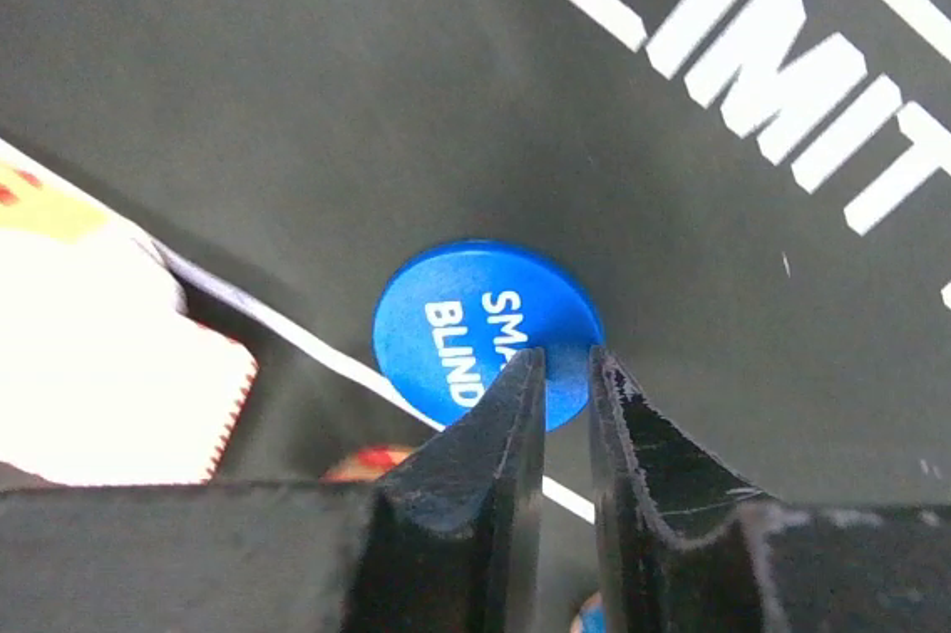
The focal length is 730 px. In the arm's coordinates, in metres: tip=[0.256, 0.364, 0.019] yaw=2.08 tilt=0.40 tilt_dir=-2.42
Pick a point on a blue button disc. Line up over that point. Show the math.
Blue button disc: at (483, 302)
Where the gripper would land: (565, 389)
Offset right in the picture ≈ -0.016 m
Offset up in the picture ≈ 0.020 m
Picture right, in the arm's axes = (cos(yaw), sin(yaw)) = (cos(2.08), sin(2.08)) = (-0.487, 0.873)
Picture up, in the arm's axes = (-sin(yaw), cos(yaw)) = (-0.873, -0.487)
Move = offset right × picture right + offset up × picture up = -0.016 × (-0.487, 0.873) + 0.020 × (-0.873, -0.487) = (-0.010, -0.024) m
New position = tip + move = (0.256, 0.364) + (-0.010, -0.024) = (0.246, 0.340) m
Distance to move = √((-0.010)² + (-0.024)²) = 0.026 m
Lined up already (within 0.02 m)? 0.026 ≥ 0.02, so no
